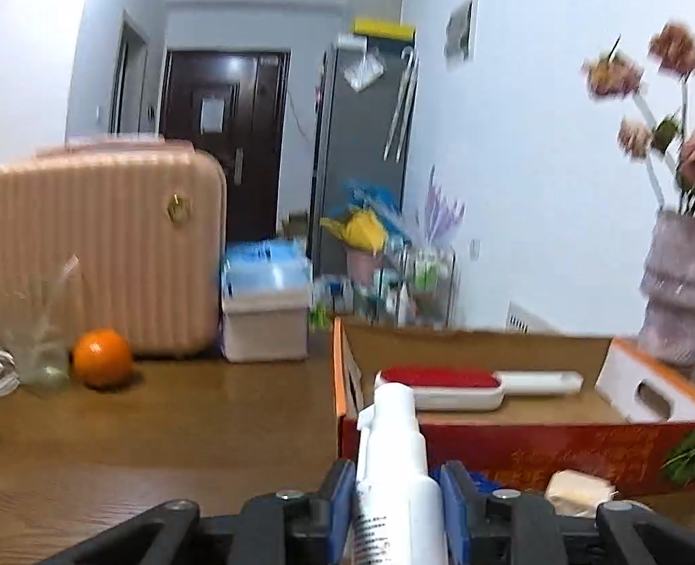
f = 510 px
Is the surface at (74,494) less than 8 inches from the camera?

nope

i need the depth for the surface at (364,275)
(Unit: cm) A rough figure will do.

285 centimetres

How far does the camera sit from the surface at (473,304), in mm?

2069 millimetres

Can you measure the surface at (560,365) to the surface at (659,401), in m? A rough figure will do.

0.14 metres

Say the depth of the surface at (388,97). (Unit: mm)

3092 millimetres

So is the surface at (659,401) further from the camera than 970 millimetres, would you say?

nope

